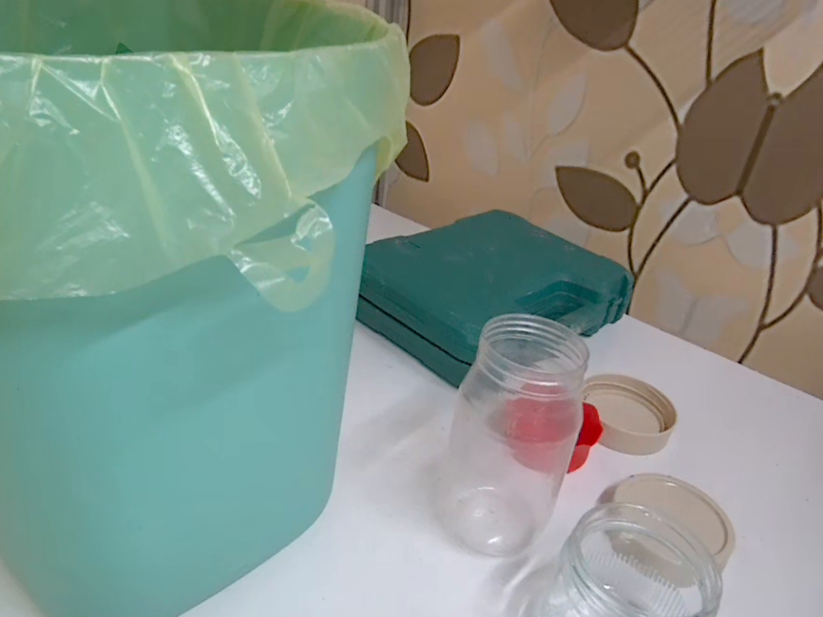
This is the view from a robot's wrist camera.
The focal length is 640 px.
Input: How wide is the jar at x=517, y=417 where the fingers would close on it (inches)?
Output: 2.8 in
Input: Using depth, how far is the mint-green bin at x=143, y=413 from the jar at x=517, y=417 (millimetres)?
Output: 190 mm
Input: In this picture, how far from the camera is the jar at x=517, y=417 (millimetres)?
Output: 346 mm
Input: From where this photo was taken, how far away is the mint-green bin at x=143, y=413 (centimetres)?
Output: 24.9 cm
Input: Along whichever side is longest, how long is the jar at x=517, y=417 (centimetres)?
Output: 14.1 cm
